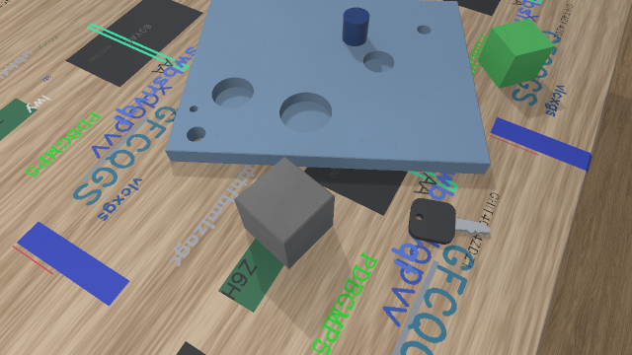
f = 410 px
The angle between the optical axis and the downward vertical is 32 deg.
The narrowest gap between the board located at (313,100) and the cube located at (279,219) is 0.6 in.
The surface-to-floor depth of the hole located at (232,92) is 0.4 in.
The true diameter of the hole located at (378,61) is 0.8 in.
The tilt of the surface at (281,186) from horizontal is 0 deg.
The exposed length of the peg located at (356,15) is 0.7 in.
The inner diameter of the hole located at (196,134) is 0.5 in.
